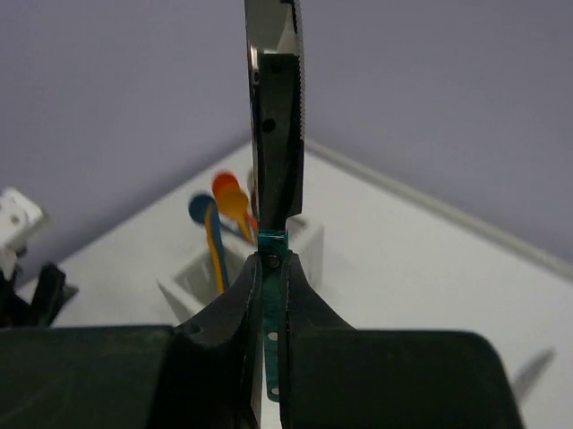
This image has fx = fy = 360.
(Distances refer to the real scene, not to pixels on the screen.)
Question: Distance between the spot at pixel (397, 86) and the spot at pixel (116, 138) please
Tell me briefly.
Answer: Roughly 48.5 centimeters.

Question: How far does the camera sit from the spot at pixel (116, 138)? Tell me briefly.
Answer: Depth: 58.9 centimeters.

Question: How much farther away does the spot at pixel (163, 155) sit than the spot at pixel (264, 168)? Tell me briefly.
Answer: The gap is 55.7 centimeters.

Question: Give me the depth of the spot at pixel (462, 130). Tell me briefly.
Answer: 56.6 centimeters, roughly.

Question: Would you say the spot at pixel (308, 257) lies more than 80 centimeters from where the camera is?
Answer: no

